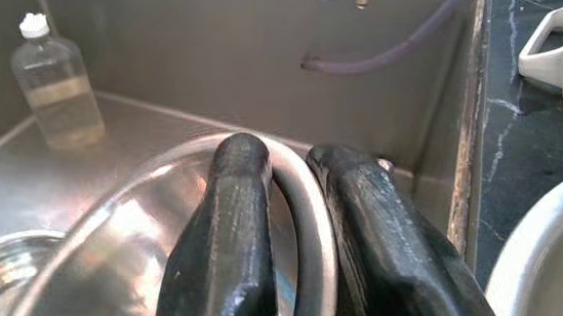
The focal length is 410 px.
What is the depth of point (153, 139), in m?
0.531
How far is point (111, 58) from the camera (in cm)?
54.8
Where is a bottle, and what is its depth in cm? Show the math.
Position in the image: (48, 66)
Endpoints: (31, 14), (75, 147)
Span in pixels = sqrt((75 - 31)^2 + (147 - 14)^2) = 140 px
Real span ≈ 16.6 cm
Distance from the camera = focal length * real span / span in pixels = 410 * 16.6 / 140 = 48.6 cm
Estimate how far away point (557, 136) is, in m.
0.159
